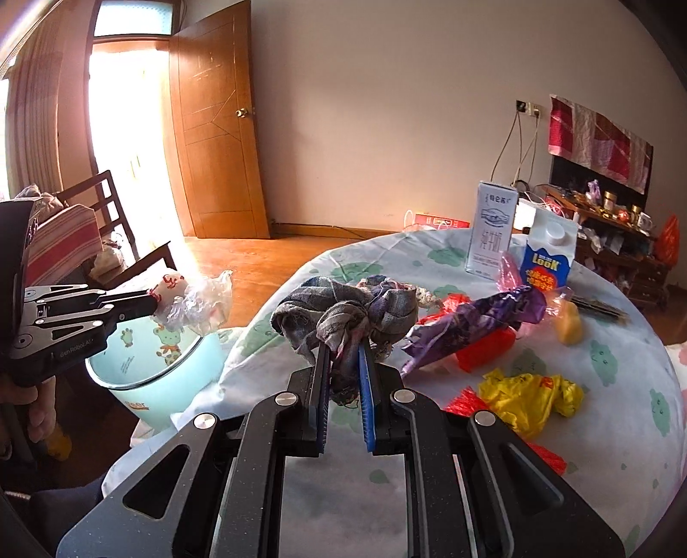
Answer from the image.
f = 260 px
In this picture, how far from the camera is the blue-and-white carton located at (549,253), in millimeters?
264 mm.
What's the depth of the open door located at (214,142) in this frame, in millimeters?
1605 mm.
Which lies at a shorter distance from the camera: the bin located at (150,378) or the tall white milk box located at (493,231)?
The bin.
Compute the norm of the vector from the balled checked cloth located at (343,317) to the bin located at (150,378). Use millimeters.
243 mm.
From the camera, how far is the balled checked cloth located at (343,317), in millimeters?
119 mm.
Need depth of pixel (217,101) from the camera. Use millimeters.
1411 mm.
Which is the more faraway one, pixel (516,175) or pixel (211,123)?
Pixel (211,123).
